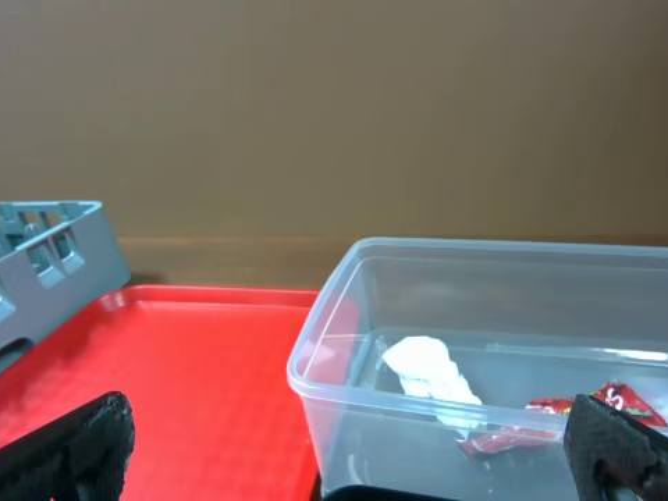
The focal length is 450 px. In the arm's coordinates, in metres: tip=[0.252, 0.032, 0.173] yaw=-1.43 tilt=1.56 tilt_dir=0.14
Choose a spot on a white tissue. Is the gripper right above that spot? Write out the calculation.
White tissue: pixel (416, 356)
Spot straight below the gripper: below the picture
Offset right in the picture ≈ 0.039 m
Offset up in the picture ≈ 0.199 m
Picture right, in the arm's axes = (cos(yaw), sin(yaw)) = (cos(-1.43), sin(-1.43)) = (0.140, -0.990)
Picture up, in the arm's axes = (-sin(yaw), cos(yaw)) = (0.990, 0.140)
Move = offset right × picture right + offset up × picture up = 0.039 × (0.140, -0.990) + 0.199 × (0.990, 0.140) = (0.202, -0.011) m
Target = tip + move = (0.252, 0.032) + (0.202, -0.011) = (0.454, 0.021) m
Length of the move = √(0.202² + (-0.011)²) = 0.202 m
Lined up (within 0.02 m)? 0.202 ≥ 0.02, so no
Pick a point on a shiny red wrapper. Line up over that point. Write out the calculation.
Shiny red wrapper: pixel (618, 395)
Spot straight below the gripper: below the picture
Offset right in the picture ≈ 0.176 m
Offset up in the picture ≈ 0.168 m
Picture right, in the arm's axes = (cos(yaw), sin(yaw)) = (cos(-1.43), sin(-1.43)) = (0.140, -0.990)
Picture up, in the arm's axes = (-sin(yaw), cos(yaw)) = (0.990, 0.140)
Move = offset right × picture right + offset up × picture up = 0.176 × (0.140, -0.990) + 0.168 × (0.990, 0.140) = (0.191, -0.151) m
Target = tip + move = (0.252, 0.032) + (0.191, -0.151) = (0.443, -0.119) m
Length of the move = √(0.191² + (-0.151)²) = 0.243 m
Lined up to begin with (within 0.02 m)? 0.243 ≥ 0.02, so no
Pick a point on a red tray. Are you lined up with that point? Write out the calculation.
Red tray: pixel (184, 347)
Spot straight below the gripper: below the picture
Offset right in the picture ≈ -0.171 m
Offset up in the picture ≈ 0.276 m
Picture right, in the arm's axes = (cos(yaw), sin(yaw)) = (cos(-1.43), sin(-1.43)) = (0.140, -0.990)
Picture up, in the arm's axes = (-sin(yaw), cos(yaw)) = (0.990, 0.140)
Move = offset right × picture right + offset up × picture up = -0.171 × (0.140, -0.990) + 0.276 × (0.990, 0.140) = (0.249, 0.208) m
Target = tip + move = (0.252, 0.032) + (0.249, 0.208) = (0.501, 0.240) m
Length of the move = √(0.249² + 0.208²) = 0.324 m
Lined up (within 0.02 m)? 0.324 ≥ 0.02, so no
